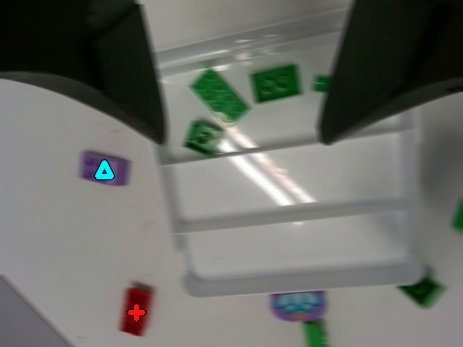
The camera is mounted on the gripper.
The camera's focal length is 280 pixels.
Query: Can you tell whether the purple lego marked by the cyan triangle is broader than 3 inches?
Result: no
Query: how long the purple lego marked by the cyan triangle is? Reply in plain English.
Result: That's around 2.2 inches.
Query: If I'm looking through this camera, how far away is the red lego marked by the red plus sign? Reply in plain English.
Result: It's 14.5 inches away.
